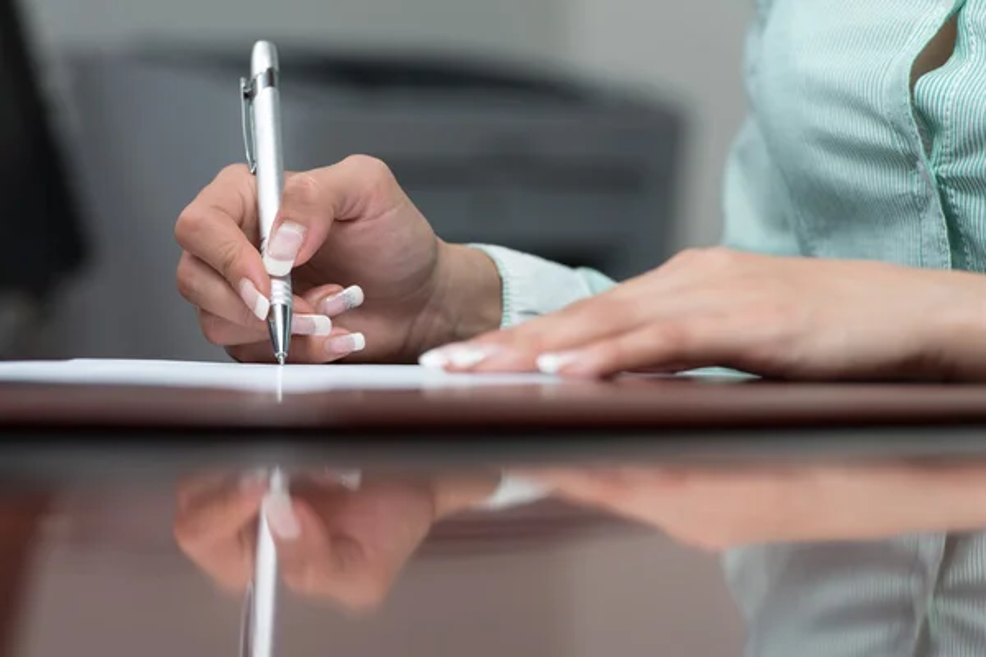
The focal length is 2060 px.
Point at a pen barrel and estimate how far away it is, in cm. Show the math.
Position in the image: (268, 158)
Edges: (265, 250), (267, 87)
Apparent span = sqrt((267 - 265)^2 + (250 - 87)^2) = 163 px
Real span: about 6.8 cm
Distance from the camera = focal length * real span / apparent span = 2060 * 6.8 / 163 = 85.9 cm
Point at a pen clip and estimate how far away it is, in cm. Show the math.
Position in the image: (248, 109)
Edges: (250, 171), (258, 73)
Apparent span = sqrt((258 - 250)^2 + (171 - 73)^2) = 98 px
Real span: about 4.2 cm
Distance from the camera = focal length * real span / apparent span = 2060 * 4.2 / 98 = 88.3 cm
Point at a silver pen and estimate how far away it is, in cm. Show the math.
Position in the image: (267, 173)
Edges: (260, 41), (283, 363)
Apparent span = sqrt((283 - 260)^2 + (363 - 41)^2) = 323 px
Real span: about 13.6 cm
Distance from the camera = focal length * real span / apparent span = 2060 * 13.6 / 323 = 86.7 cm
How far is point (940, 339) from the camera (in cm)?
79.0
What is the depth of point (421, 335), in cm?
96.6
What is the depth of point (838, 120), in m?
1.040
